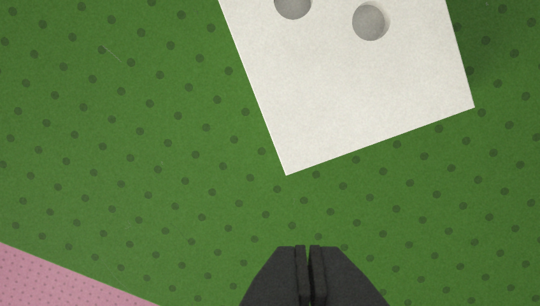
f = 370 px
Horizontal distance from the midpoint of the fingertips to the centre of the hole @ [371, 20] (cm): 7
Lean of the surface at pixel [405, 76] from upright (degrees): 90
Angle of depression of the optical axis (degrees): 78
